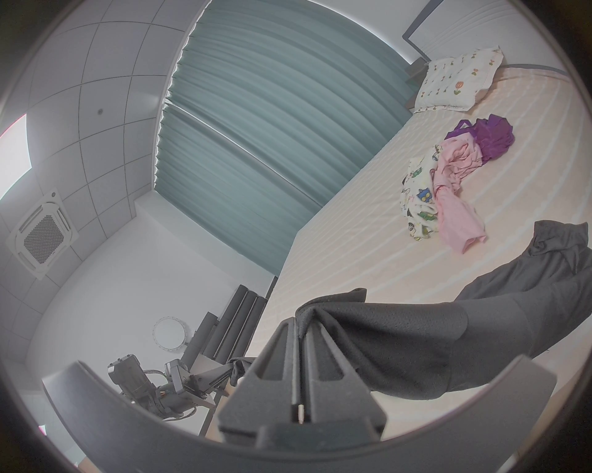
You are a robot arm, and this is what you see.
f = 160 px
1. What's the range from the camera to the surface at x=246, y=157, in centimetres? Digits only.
165.5
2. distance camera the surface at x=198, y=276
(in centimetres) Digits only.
225.0
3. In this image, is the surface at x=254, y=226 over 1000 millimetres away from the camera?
Yes.
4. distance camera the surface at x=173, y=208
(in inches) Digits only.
95.0
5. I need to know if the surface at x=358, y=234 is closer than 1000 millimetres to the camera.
Yes.
